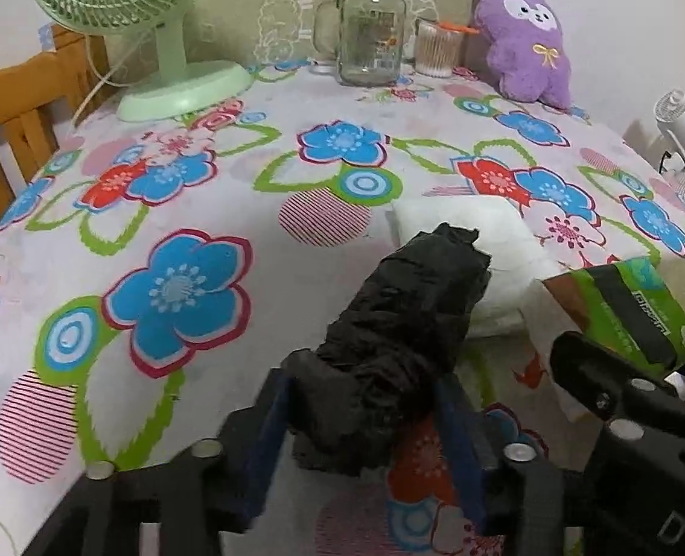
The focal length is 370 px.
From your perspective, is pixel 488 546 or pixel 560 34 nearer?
pixel 488 546

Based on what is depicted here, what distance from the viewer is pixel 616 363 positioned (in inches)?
3.20

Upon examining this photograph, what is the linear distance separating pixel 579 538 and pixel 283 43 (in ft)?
1.967

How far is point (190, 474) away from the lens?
6.6 centimetres

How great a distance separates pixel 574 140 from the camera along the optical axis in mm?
335

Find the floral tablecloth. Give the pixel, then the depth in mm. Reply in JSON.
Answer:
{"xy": [163, 200], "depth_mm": 232}

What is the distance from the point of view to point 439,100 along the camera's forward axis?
1.218 feet

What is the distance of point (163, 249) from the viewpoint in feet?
0.649

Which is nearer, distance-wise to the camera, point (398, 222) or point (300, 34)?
point (398, 222)

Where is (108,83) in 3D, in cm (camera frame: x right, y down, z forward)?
(-35.6, -29.2, 42.1)

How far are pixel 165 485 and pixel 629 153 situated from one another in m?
0.521

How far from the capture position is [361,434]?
0.317ft

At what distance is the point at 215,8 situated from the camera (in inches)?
15.69

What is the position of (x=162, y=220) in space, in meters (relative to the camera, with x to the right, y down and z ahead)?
(-0.115, -0.037, 0.216)

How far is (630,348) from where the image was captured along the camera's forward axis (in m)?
0.101

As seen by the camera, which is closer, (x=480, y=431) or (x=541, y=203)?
(x=480, y=431)

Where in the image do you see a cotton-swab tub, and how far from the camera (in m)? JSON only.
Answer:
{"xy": [437, 52], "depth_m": 0.422}

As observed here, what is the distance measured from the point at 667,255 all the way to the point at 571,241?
105 millimetres

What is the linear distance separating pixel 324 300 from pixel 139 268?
0.356ft
